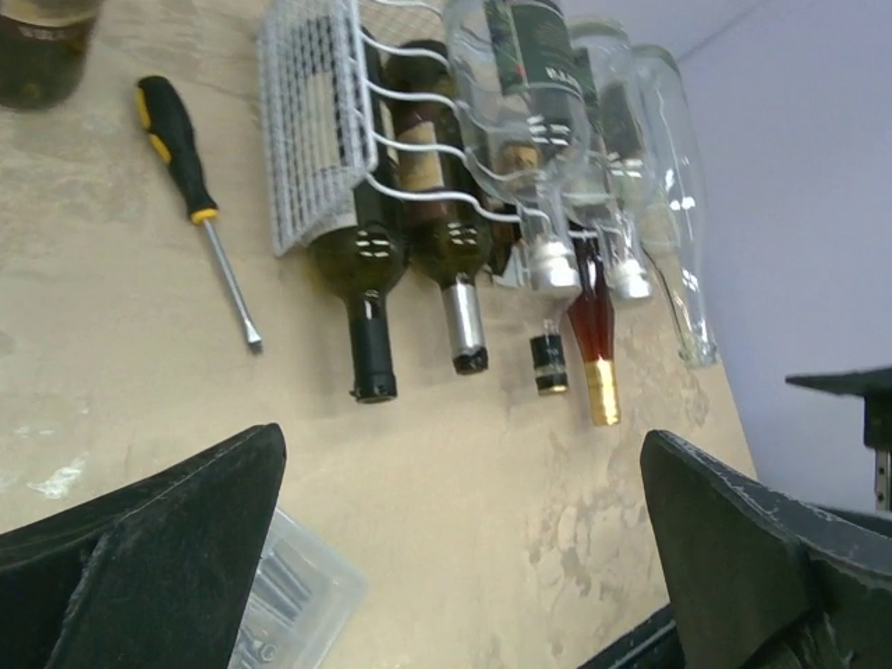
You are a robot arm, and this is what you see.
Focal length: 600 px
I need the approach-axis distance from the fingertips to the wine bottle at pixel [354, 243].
9.7 in
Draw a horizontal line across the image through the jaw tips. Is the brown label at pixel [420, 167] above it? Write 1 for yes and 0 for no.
1
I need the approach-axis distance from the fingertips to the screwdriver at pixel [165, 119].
11.6 in
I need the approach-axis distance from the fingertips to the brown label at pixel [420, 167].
12.1 in
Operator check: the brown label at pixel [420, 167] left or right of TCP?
left
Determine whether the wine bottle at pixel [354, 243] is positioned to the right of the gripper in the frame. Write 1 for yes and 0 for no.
0
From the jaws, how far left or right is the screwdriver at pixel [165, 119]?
8.3 in to the left
